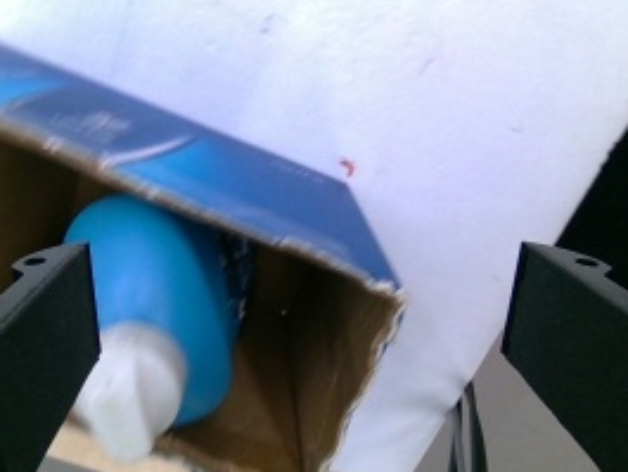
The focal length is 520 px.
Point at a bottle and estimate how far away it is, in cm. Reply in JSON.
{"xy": [169, 276], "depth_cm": 16.5}
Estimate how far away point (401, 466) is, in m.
0.399
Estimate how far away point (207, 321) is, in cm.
17.0
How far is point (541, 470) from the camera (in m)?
1.211
